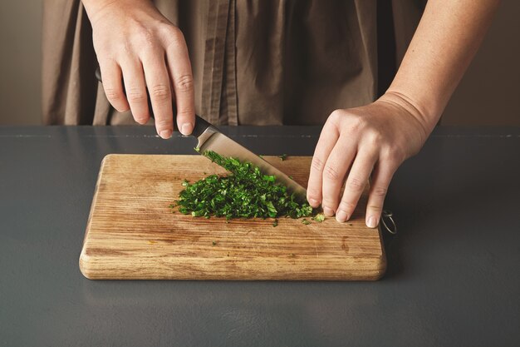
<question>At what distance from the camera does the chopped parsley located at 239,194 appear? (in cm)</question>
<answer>Looks like 105.3 cm.</answer>
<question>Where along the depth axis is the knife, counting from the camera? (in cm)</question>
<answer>I'd say 107.8 cm.</answer>
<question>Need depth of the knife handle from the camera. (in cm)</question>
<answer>About 106.7 cm.</answer>
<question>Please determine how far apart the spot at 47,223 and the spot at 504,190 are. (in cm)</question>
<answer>Around 49.2 cm, point to point.</answer>
